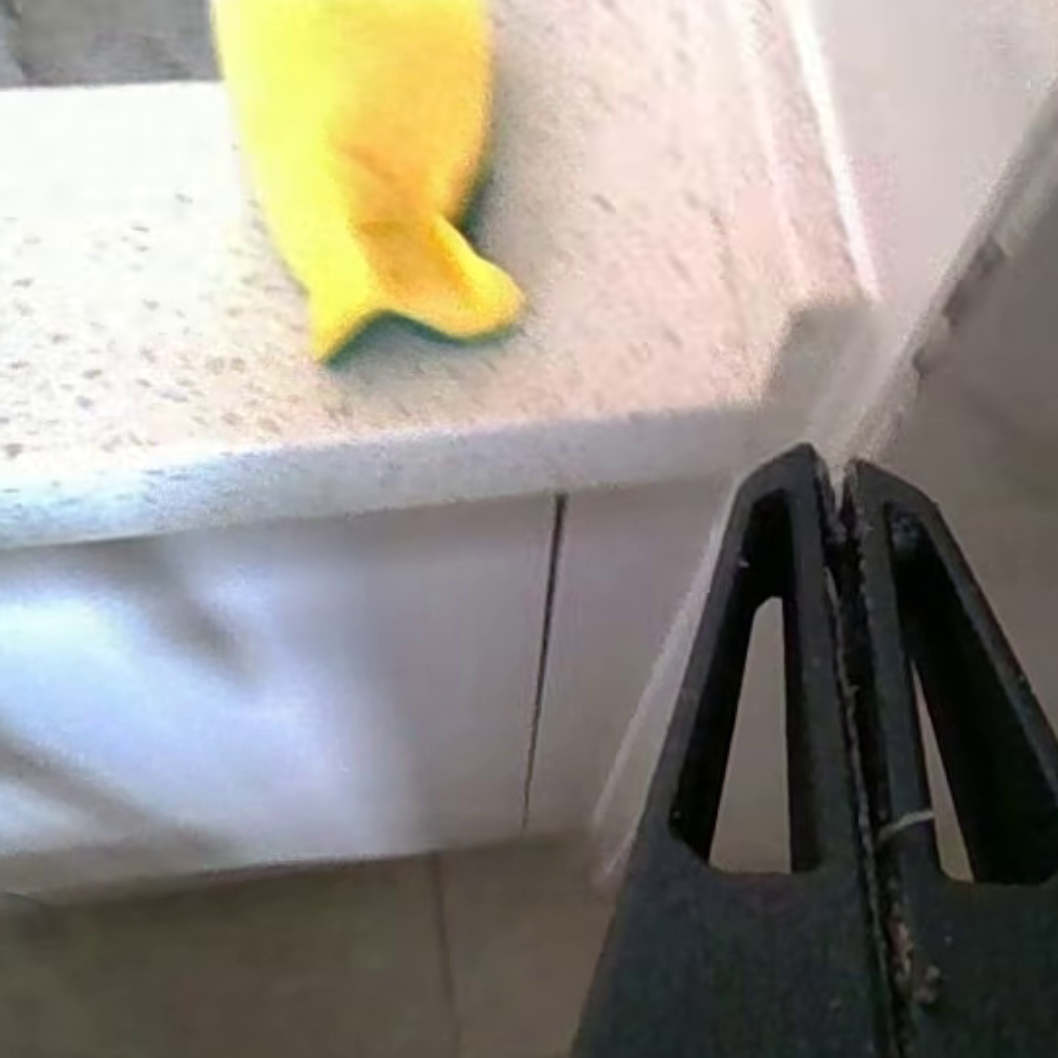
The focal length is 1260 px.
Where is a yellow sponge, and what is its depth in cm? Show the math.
Position in the image: (358, 53)
Edge pixels: (249, 179), (483, 142)
Span in the image = √((483 − 249)² + (179 − 142)²) = 237 px
Actual span ≈ 4.9 cm
Distance from the camera = focal length × actual span / span in the image = 1260 × 4.9 / 237 = 26.1 cm
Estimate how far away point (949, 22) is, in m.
0.221
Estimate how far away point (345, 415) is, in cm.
25.6
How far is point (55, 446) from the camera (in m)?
0.243
